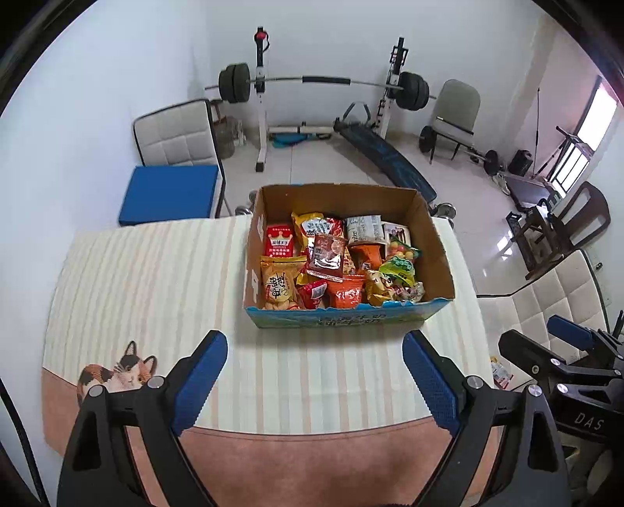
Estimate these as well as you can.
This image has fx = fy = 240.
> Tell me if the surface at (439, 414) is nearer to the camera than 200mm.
Yes.
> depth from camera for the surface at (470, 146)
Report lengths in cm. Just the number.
148.0
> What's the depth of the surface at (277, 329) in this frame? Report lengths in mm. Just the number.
406
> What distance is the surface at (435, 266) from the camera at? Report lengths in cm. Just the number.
39.8
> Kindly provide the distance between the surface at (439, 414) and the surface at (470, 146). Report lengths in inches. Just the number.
83.1
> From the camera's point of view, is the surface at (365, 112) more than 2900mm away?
No.
